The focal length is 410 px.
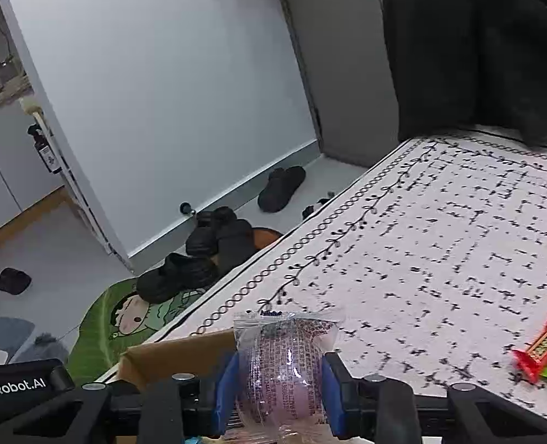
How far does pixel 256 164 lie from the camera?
5.112ft

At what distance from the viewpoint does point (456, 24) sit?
1.552 ft

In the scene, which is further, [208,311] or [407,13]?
[407,13]

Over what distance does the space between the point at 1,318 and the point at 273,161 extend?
127.1cm

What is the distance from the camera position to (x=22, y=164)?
2.03 metres

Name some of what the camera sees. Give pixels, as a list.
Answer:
- clear-wrapped pink snack (279, 371)

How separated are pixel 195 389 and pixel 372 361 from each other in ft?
0.86

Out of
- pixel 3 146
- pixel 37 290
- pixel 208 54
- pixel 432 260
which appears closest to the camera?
pixel 432 260

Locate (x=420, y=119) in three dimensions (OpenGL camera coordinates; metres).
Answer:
(0.223, 0.160, -0.593)

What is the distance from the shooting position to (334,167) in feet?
5.31

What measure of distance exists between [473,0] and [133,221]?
1.17 meters

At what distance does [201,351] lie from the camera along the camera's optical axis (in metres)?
0.29

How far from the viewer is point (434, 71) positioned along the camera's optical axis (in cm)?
53.6

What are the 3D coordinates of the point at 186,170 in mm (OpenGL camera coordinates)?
(-297, 177, -1389)

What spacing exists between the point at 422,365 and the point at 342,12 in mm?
1244

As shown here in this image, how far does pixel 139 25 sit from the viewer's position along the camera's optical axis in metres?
1.14

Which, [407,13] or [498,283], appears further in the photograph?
[407,13]

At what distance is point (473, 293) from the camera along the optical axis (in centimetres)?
34.5
